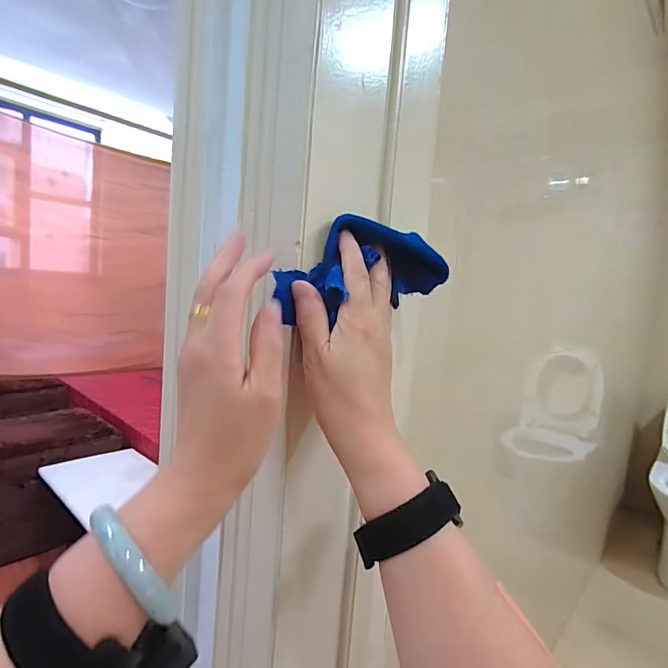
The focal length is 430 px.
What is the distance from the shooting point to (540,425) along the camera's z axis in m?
2.106

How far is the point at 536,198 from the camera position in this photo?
2226 mm

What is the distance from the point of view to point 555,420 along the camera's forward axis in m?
2.116

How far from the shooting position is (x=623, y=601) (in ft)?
4.712

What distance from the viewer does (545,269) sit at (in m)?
2.214

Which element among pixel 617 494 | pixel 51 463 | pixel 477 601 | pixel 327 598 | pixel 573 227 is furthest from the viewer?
pixel 573 227

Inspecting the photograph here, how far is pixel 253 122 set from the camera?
12.86 inches

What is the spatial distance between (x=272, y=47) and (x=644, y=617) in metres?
1.884

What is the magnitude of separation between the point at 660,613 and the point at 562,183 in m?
1.835

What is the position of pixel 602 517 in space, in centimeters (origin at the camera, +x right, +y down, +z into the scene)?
(120.1, 82.1, 189.9)

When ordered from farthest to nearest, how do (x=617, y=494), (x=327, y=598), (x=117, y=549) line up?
1. (x=617, y=494)
2. (x=327, y=598)
3. (x=117, y=549)

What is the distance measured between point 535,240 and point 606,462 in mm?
1129

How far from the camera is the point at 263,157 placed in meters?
0.324

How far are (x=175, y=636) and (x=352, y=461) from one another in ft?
0.456

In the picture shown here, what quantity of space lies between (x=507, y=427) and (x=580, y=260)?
91.0cm

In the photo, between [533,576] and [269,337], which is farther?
[533,576]

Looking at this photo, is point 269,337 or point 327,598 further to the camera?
point 327,598

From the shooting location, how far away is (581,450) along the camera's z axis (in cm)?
197.4

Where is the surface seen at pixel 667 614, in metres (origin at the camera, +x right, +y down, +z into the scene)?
(1.085, 0.912, 1.383)

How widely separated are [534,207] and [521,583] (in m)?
1.767

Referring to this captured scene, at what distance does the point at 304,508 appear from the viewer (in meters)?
0.337

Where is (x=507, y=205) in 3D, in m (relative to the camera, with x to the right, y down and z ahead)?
(0.930, -0.691, 2.284)

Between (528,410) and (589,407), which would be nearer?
(589,407)
